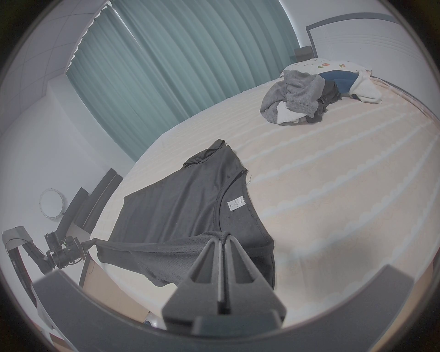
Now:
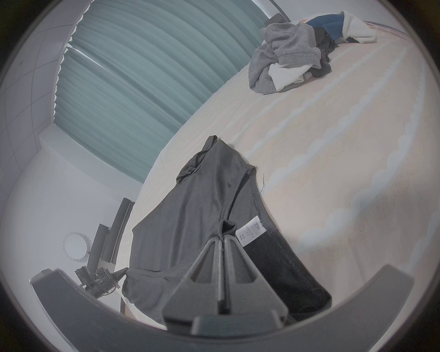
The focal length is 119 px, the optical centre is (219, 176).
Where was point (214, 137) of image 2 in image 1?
[223, 141]
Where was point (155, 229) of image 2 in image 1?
[155, 199]
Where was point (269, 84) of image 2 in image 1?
[274, 116]
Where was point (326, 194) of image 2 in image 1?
[281, 192]
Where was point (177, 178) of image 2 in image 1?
[184, 163]
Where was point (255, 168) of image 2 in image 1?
[247, 170]
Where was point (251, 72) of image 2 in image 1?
[265, 100]
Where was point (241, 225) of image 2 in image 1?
[231, 200]
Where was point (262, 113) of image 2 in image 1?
[262, 136]
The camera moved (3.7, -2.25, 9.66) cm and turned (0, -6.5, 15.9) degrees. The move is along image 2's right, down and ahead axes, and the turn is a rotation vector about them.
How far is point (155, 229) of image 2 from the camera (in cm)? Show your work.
In image 1: (155, 199)
Lens distortion: too large to triangulate
Depth ≈ 29.9 cm
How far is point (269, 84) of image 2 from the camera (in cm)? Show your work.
In image 1: (274, 116)
Lens distortion: too large to triangulate
Depth ≈ 23.2 cm
